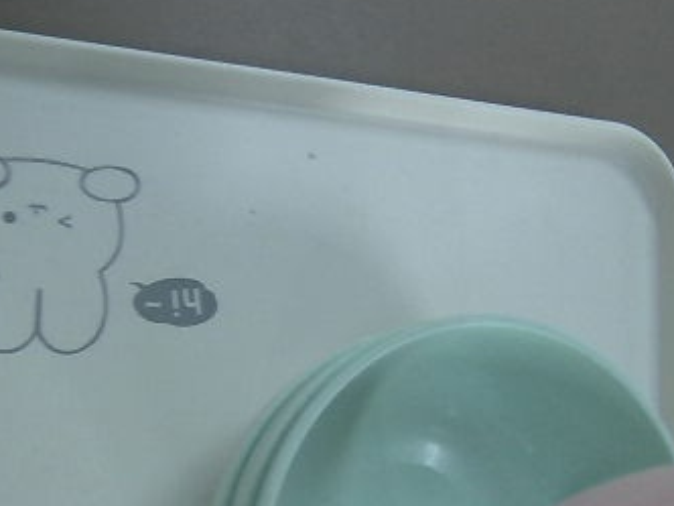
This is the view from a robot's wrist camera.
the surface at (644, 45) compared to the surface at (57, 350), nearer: the surface at (57, 350)
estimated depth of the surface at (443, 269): 0.355 meters
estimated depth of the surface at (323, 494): 0.297 meters
